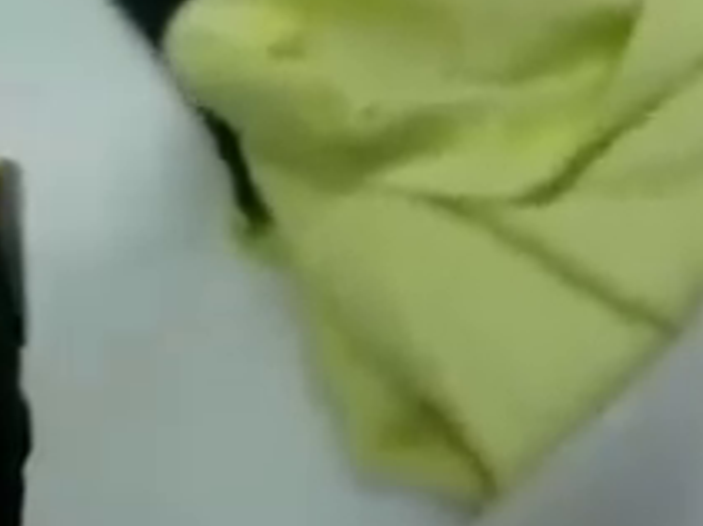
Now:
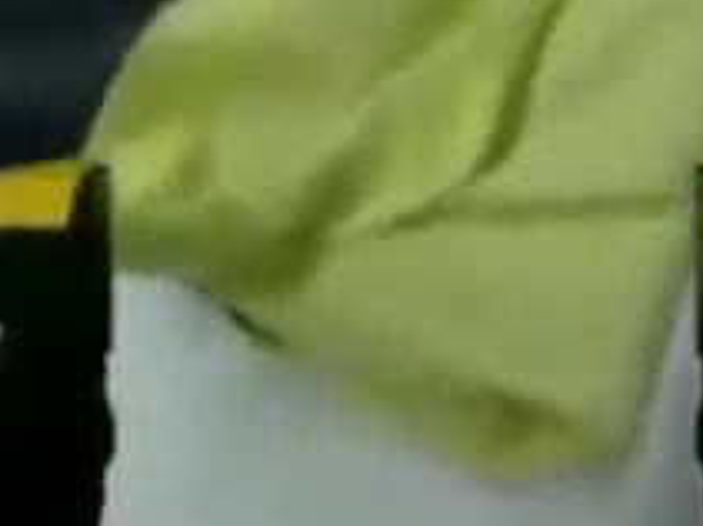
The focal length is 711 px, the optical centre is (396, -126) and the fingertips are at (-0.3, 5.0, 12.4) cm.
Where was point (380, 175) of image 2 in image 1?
[447, 151]
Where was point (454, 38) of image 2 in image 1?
[563, 82]
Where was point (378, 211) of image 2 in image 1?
[428, 179]
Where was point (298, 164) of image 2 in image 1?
[396, 97]
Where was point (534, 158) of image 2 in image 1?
[570, 215]
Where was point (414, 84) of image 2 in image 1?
[513, 100]
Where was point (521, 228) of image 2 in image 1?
[530, 268]
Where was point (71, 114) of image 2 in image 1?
out of view
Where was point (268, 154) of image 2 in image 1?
[376, 74]
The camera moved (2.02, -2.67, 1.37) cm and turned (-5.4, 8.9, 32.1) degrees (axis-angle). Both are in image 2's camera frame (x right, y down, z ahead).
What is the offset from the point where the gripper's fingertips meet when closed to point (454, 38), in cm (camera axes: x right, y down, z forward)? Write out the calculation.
Same point in image 1: (563, 82)
Lens distortion: small
Without the rotation = (563, 82) rotated by (5.4, -8.9, -32.1) degrees = (516, -76)
Disparity in y = -76 - 38 = -114 px
Pixels from centre = -76 - (-126) = 50 px
Depth = (focal length * move down - pixels from centre * move ahead) / disparity = (711 * (-2.67) - 50 * 1.37) / (-114) = (-1898.37 - 68.5) / (-114) = -1966.87 / (-114) = 17.3 cm
Right of the camera = (x - centre x) * depth / focal length = (454 - 396) * 17.3 / 711 = 1.4 cm
Down from the camera = (y - centre y) * depth / focal length = (38 - (-126)) * 17.3 / 711 = 4.0 cm
Offset = (right, down, depth) - fingertips = (1.4, 4.0, 17.3) - (-0.3, 5.0, 12.4) = (1.7, -1.0, 4.9) cm
Between the fingers? no
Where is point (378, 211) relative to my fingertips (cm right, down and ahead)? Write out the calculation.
Same point in image 1: (428, 179)
Lens distortion: too large to triangulate
Depth ~ 14.1 cm
Right of the camera ~ -0.4 cm
Down from the camera ~ 7.3 cm
Offset = (right, down, depth) - fingertips = (-0.4, 7.3, 14.1) - (-0.3, 5.0, 12.4) = (-0.1, 2.3, 1.7) cm
Between the fingers? no
